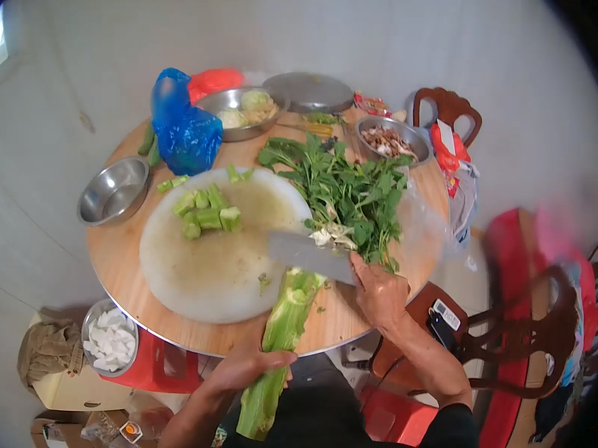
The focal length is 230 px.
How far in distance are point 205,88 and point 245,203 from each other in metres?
0.704

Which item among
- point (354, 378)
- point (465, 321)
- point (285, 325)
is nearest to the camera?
point (285, 325)

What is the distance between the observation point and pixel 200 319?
0.400 meters

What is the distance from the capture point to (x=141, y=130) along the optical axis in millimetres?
740

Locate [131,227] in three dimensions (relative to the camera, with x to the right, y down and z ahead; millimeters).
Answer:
(-467, 7, 522)

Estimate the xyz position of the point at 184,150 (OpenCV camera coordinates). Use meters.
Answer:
(-0.297, -0.197, 0.531)

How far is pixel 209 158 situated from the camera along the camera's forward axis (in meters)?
0.619

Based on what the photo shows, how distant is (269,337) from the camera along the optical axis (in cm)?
29.6

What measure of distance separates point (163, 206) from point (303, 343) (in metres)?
0.479

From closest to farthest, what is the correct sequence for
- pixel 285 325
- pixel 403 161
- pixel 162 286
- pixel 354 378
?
pixel 285 325 < pixel 162 286 < pixel 403 161 < pixel 354 378

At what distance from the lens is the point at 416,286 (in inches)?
18.94

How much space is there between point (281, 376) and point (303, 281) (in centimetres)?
14.9

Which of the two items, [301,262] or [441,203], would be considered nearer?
[301,262]

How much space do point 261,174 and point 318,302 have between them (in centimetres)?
35.3

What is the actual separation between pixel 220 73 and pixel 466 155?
4.077 feet

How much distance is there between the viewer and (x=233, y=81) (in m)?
0.911

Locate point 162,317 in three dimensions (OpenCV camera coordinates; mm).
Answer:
(-283, 199, 394)

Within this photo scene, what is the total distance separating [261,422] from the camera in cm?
21.0

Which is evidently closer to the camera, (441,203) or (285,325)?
(285,325)

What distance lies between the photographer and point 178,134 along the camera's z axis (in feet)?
1.672

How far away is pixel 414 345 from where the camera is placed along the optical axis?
1.052 feet

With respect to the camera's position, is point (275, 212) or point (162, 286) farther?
point (275, 212)

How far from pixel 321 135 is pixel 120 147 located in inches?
31.54
